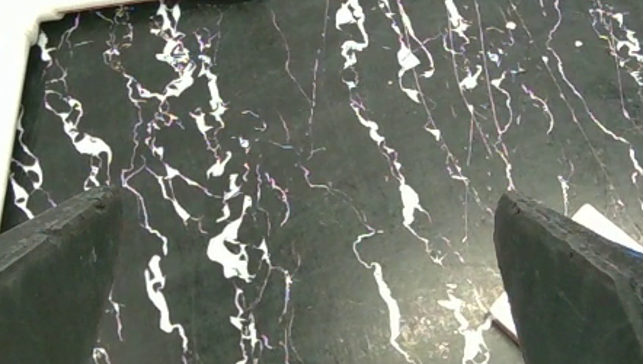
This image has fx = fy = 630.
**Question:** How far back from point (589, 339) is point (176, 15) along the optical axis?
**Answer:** 40.0 cm.

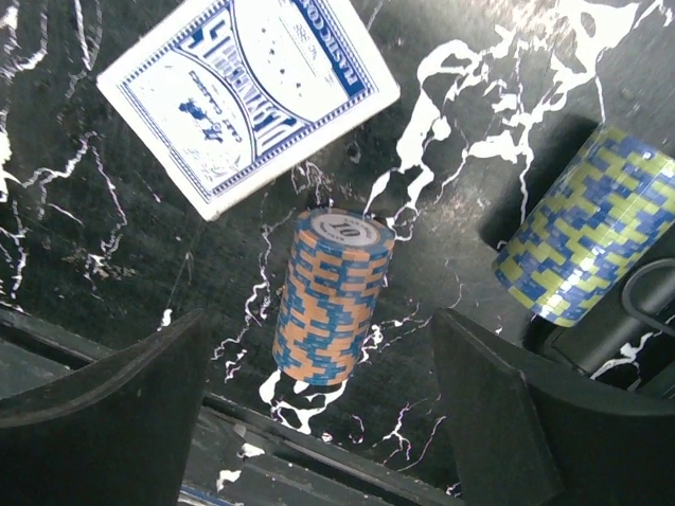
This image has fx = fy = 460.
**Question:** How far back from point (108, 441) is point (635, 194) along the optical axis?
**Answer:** 7.1 cm.

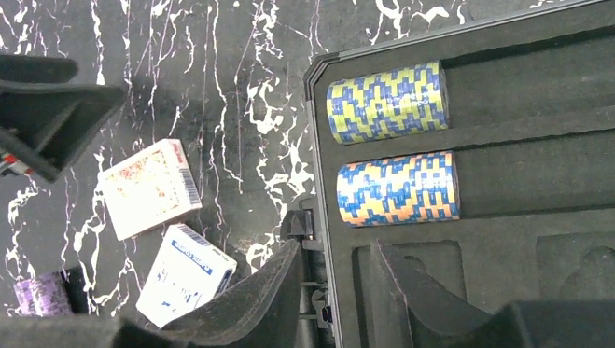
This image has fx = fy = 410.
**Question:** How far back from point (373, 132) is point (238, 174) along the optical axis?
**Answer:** 11.4 cm.

